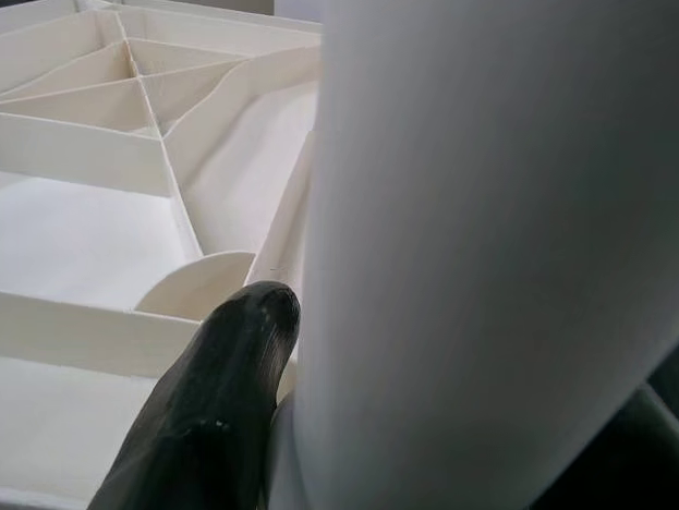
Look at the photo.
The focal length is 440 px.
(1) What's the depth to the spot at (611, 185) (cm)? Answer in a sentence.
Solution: Measured from the camera, the spot at (611, 185) is 4.7 cm away.
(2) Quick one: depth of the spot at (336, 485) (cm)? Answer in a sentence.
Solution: Along the camera's viewing axis, the spot at (336, 485) is 6.1 cm out.
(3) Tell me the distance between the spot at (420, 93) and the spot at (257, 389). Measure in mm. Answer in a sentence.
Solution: In the real scene, the spot at (420, 93) and the spot at (257, 389) are separated by 46 mm, point to point.
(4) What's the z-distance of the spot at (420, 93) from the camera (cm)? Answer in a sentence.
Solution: Seen from the camera, the spot at (420, 93) lies at a depth of 5.0 cm.
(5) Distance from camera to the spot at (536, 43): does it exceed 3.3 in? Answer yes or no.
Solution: No
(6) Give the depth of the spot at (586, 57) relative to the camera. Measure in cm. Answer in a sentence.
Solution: Along the camera's viewing axis, the spot at (586, 57) is 4.4 cm out.
